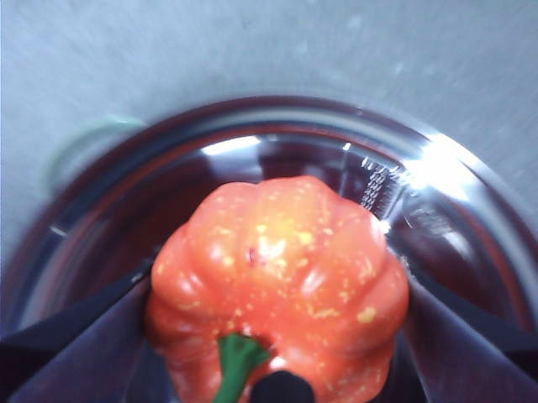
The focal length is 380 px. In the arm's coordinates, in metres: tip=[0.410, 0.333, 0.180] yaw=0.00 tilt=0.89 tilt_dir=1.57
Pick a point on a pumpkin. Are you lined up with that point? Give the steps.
Pumpkin: at (282, 285)
Spot straight below the gripper: (275, 273)
Gap right in the image ≈ 0.001 m
Gap up in the image ≈ -0.016 m
Image right, in the arm's axes = (cos(yaw), sin(yaw)) = (cos(0.00), sin(0.00)) = (1.000, 0.000)
Image up, in the arm's axes = (-sin(yaw), cos(yaw)) = (0.000, 1.000)
Move = gap right × image right + gap up × image up = 0.001 × (1.000, 0.000) + (-0.016) × (0.000, 1.000) = (0.001, -0.016) m
New position = tip + move = (0.410, 0.333) + (0.001, -0.016) = (0.411, 0.317) m
Distance to move = √(0.001² + (-0.016)²) = 0.016 m
Lined up (within 0.02 m)? 0.016 < 0.02, so yes
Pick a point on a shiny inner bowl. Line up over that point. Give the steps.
Shiny inner bowl: at (454, 227)
Spot straight below the gripper: (275, 273)
Gap right in the image ≈ 0.087 m
Gap up in the image ≈ 0.038 m
Image right, in the arm's axes = (cos(yaw), sin(yaw)) = (cos(0.00), sin(0.00)) = (1.000, 0.000)
Image up, in the arm's axes = (-sin(yaw), cos(yaw)) = (0.000, 1.000)
Move = gap right × image right + gap up × image up = 0.087 × (1.000, 0.000) + 0.038 × (0.000, 1.000) = (0.087, 0.038) m
New position = tip + move = (0.410, 0.333) + (0.087, 0.038) = (0.497, 0.371) m
Distance to move = √(0.087² + 0.038²) = 0.095 m
Lined up to begin with (within 0.02 m)? 0.095 ≥ 0.02, so no
